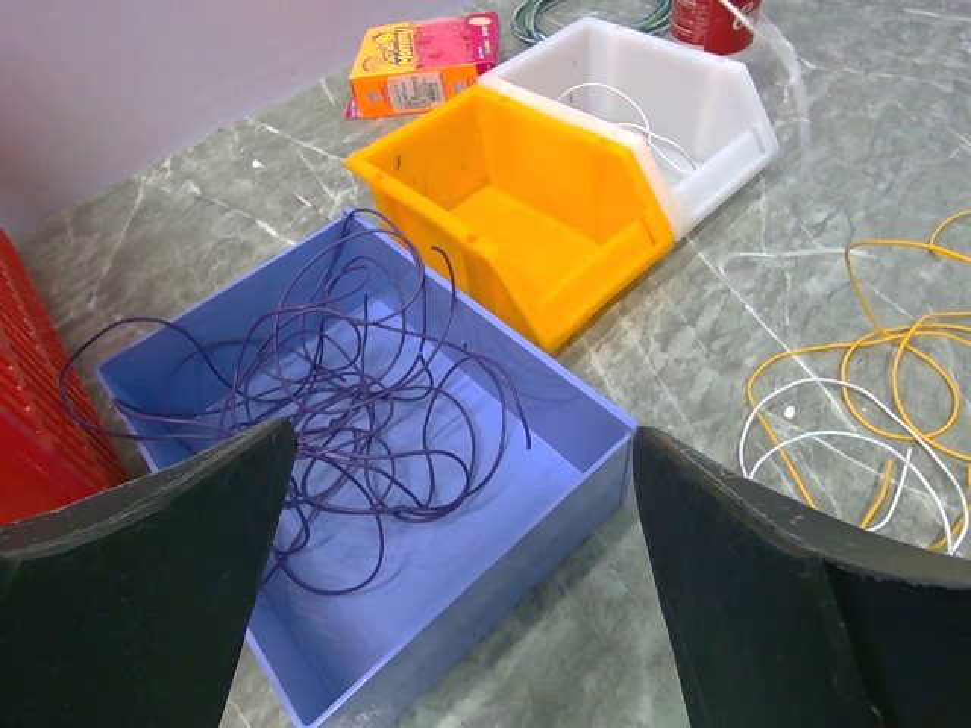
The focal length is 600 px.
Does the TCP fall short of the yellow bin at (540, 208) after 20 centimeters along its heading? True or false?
true
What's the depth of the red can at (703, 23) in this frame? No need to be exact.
Around 45 centimeters.
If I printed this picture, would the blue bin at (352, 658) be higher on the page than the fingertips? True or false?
False.
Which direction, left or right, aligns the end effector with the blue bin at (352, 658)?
I'd say left.
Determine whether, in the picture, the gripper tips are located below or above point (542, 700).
The gripper tips appear above point (542, 700) in the picture.
